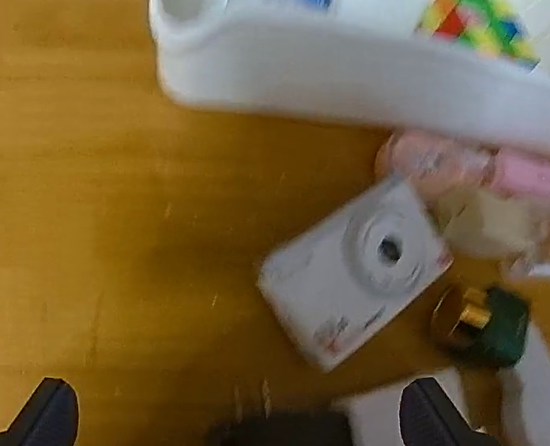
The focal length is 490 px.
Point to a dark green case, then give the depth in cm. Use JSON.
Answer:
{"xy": [484, 324], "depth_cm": 20.8}

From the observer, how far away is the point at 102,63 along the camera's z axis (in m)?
0.239

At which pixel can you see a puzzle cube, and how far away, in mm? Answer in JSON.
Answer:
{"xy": [482, 24], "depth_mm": 252}

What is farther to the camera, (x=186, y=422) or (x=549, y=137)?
(x=549, y=137)

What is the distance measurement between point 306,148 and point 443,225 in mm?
81

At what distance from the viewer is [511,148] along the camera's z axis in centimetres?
28.5

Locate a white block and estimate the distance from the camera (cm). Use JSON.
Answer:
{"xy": [379, 439], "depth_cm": 18.2}

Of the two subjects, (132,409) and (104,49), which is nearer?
(132,409)

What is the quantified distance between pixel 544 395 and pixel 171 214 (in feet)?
0.707

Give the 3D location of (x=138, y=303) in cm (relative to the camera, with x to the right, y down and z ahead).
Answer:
(-5.9, 3.5, 20.3)

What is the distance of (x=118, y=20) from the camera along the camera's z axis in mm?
251

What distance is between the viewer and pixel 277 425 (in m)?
0.178

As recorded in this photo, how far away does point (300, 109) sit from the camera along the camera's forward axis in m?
0.246

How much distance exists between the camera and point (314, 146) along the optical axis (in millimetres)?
254

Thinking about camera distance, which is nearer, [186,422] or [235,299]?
[186,422]

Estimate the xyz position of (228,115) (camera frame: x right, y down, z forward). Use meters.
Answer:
(-0.023, -0.056, 0.247)

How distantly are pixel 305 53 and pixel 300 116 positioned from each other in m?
0.057

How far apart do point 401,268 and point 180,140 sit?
12.2cm

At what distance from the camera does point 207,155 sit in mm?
236

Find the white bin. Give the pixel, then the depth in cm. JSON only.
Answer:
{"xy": [200, 43], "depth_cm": 18.6}

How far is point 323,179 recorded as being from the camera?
0.817 feet
